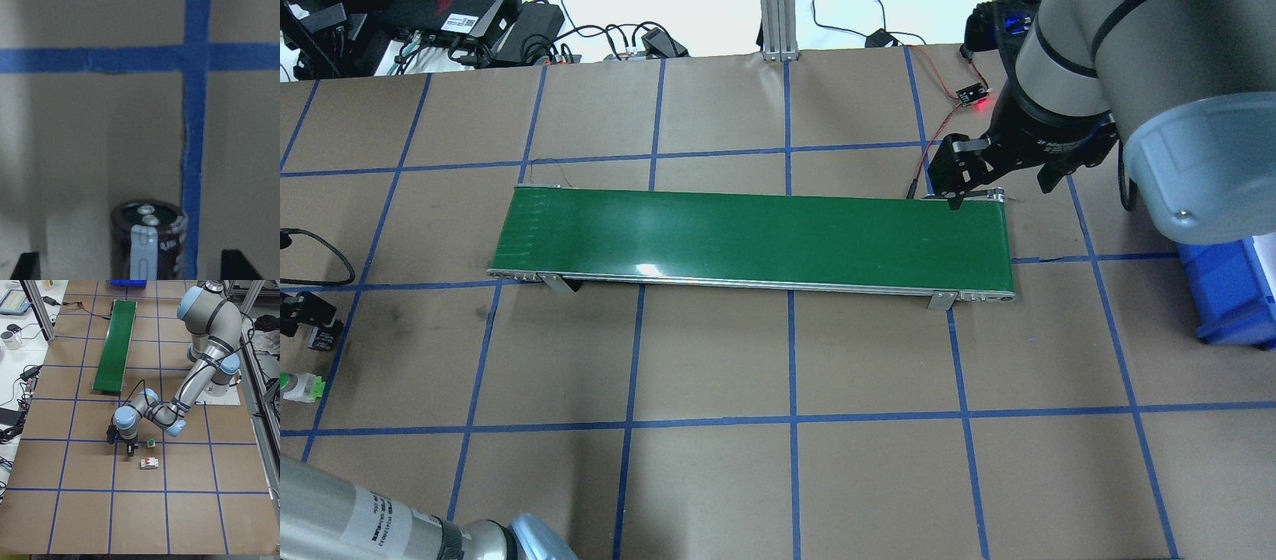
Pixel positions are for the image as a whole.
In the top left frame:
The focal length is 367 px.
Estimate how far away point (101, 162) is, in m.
0.159
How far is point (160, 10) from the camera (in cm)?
14.5
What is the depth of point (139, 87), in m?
0.152
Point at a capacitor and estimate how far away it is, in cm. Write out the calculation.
Pixel: (149, 260)
Endpoints: (111, 261), (183, 261)
Span in pixels = 183 - 111 = 72 px
Real span ≈ 2.9 cm
Depth = focal length * real span / span in pixels = 367 * 2.9 / 72 = 14.8 cm
